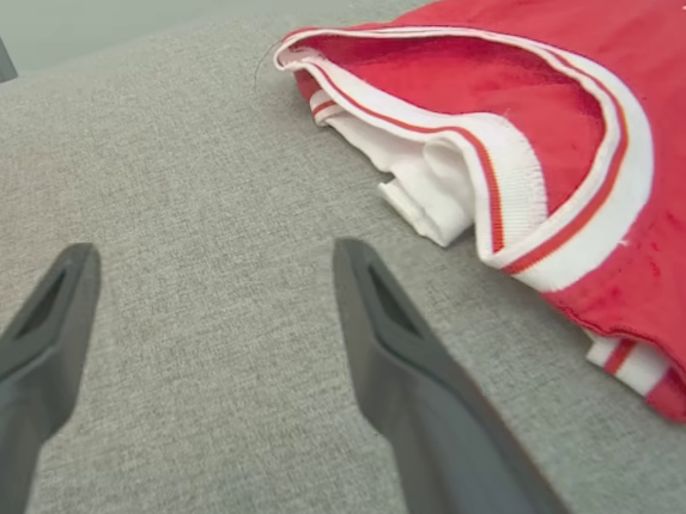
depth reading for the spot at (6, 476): 2.5 in
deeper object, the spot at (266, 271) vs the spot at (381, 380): the spot at (266, 271)
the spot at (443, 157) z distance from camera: 7.9 in
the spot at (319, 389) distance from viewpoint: 6.7 in
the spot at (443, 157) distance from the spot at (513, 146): 0.8 in
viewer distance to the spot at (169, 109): 10.9 in
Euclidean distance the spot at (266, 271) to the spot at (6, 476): 5.4 in
